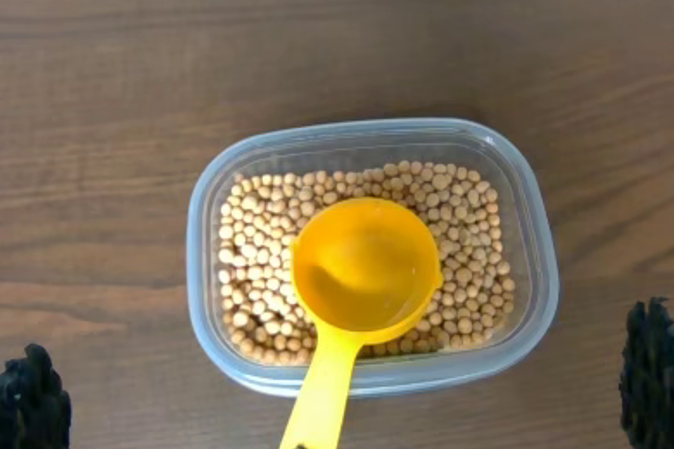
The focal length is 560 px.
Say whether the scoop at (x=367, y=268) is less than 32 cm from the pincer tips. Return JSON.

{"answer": true}

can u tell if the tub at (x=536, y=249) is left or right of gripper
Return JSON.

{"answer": "right"}

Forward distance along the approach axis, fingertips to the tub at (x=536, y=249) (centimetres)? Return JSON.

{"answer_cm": 14.3}

